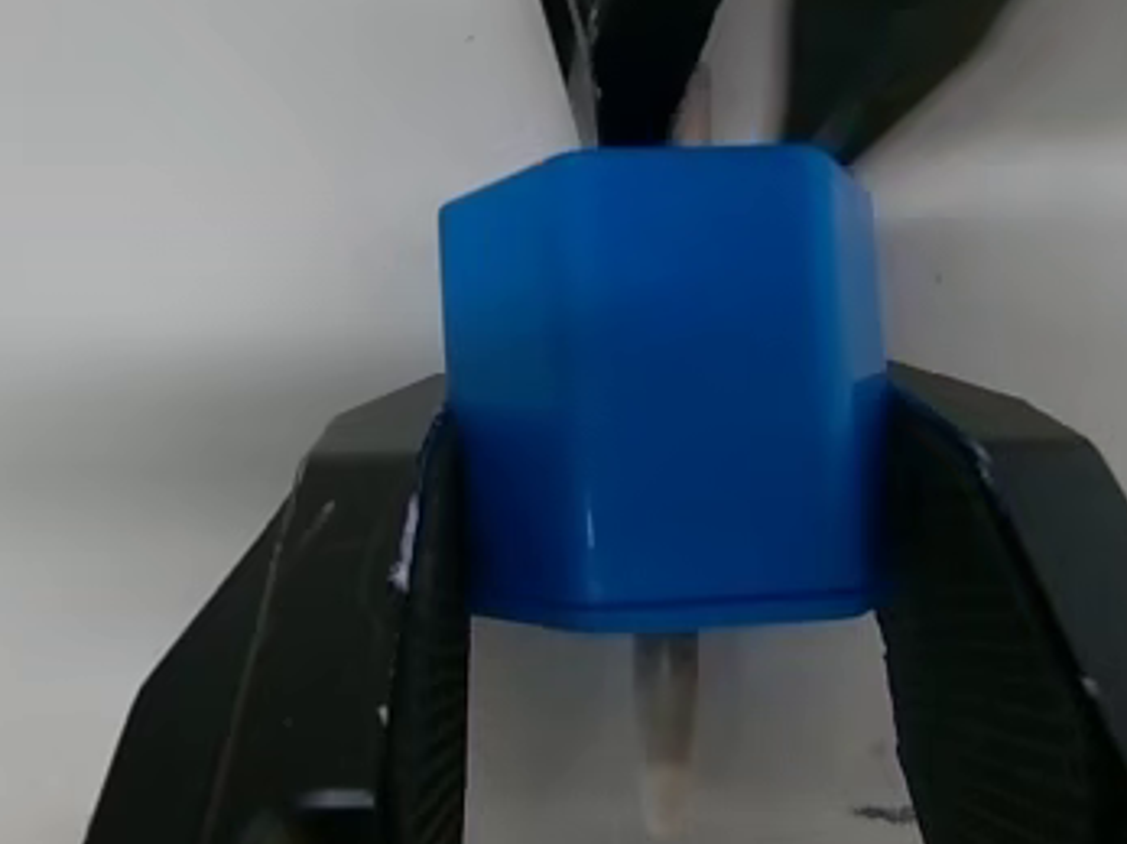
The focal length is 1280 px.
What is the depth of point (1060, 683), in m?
0.062
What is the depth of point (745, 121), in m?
0.103
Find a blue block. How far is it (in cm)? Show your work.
Position in the image: (660, 313)
Endpoints: (652, 150), (682, 629)
Span in pixels = √((682 − 652)² + (629 − 150)²) = 480 px
Real span ≈ 3.0 cm
Distance = focal length × real span / span in pixels = 1280 × 3.0 / 480 = 8.0 cm
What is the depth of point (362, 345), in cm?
10.1
